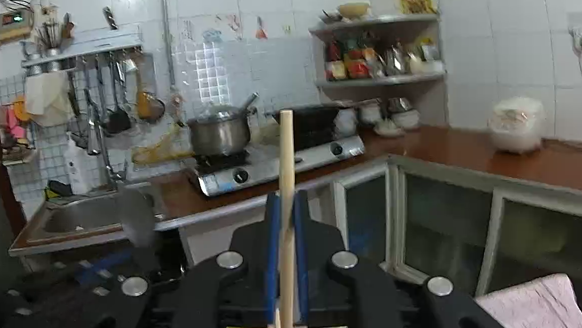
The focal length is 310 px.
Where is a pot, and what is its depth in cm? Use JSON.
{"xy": [221, 132], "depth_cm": 112.7}
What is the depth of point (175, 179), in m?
1.29
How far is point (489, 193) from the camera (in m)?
0.88
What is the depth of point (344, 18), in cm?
160.8
